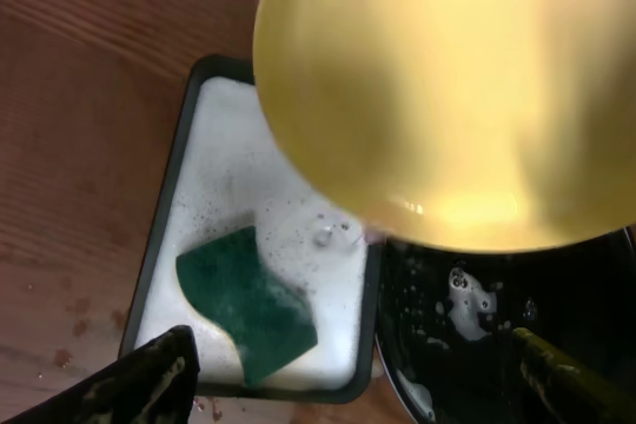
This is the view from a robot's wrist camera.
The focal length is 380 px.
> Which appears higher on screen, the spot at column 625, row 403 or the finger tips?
In the shot, the finger tips appear higher than the spot at column 625, row 403.
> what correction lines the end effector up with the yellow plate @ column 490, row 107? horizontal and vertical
2.5 inches right and 1.5 inches up should do it.
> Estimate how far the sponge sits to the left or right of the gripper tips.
Just about 3.1 inches left.
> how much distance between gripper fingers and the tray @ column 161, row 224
Something like 10.3 inches.
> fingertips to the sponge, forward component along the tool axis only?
Around 6.5 inches forward.
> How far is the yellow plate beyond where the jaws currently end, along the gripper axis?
4.0 inches.
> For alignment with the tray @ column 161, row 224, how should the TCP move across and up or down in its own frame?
The alignment correction needed for the tray @ column 161, row 224 in the end effector's frame is 6.0 inches left and 2.8 inches down.
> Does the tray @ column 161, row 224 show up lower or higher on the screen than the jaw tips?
The tray @ column 161, row 224 is higher in the picture.
